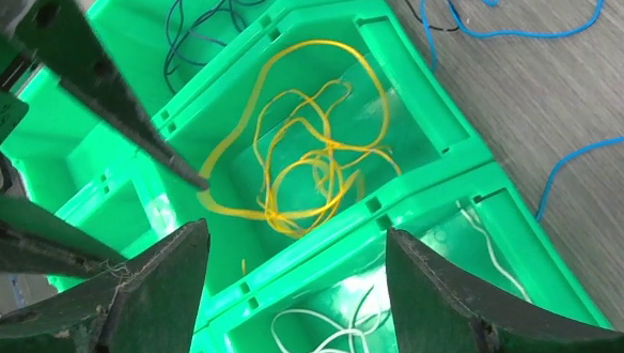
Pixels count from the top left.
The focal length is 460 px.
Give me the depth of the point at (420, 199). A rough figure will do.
The camera is 9 inches from the point at (420, 199).
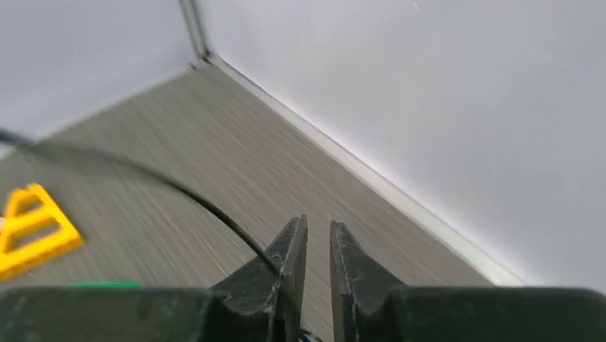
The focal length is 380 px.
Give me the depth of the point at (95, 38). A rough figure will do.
The camera is 26 inches from the point at (95, 38).
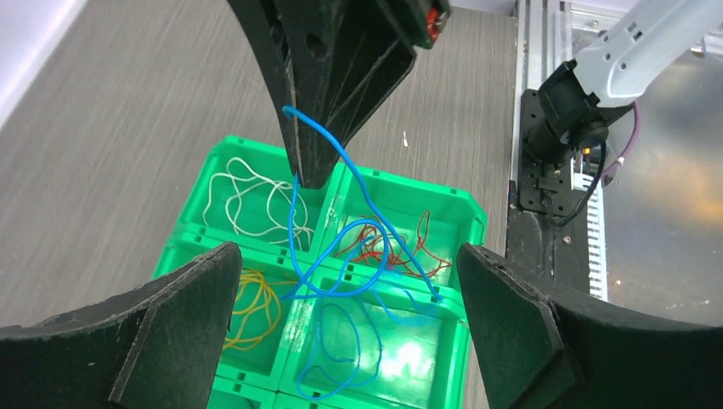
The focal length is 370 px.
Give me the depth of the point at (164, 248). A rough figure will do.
The camera is 16 inches from the point at (164, 248).
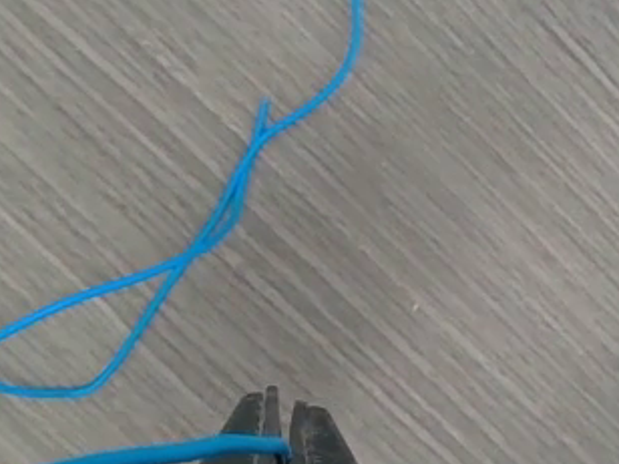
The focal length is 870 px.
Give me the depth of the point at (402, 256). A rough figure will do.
The camera is 9 inches from the point at (402, 256).
